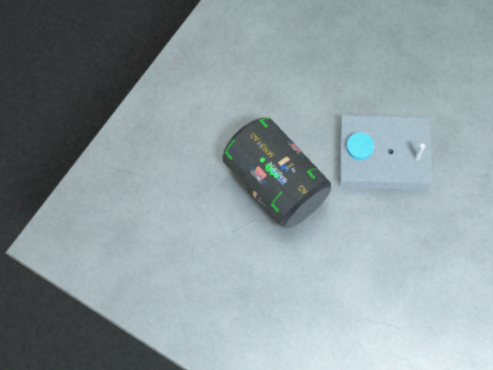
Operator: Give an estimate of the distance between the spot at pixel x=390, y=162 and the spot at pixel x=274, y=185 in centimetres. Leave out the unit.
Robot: 14.7
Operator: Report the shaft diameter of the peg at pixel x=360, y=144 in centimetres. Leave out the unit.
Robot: 3.1
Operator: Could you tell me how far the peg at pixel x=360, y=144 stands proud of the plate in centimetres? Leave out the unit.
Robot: 0.9
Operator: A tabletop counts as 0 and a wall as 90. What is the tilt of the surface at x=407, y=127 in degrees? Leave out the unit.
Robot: 0
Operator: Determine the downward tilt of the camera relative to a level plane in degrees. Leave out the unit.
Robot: 70
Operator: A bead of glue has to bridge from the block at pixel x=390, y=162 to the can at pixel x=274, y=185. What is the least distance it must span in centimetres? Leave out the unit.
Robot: 1.8
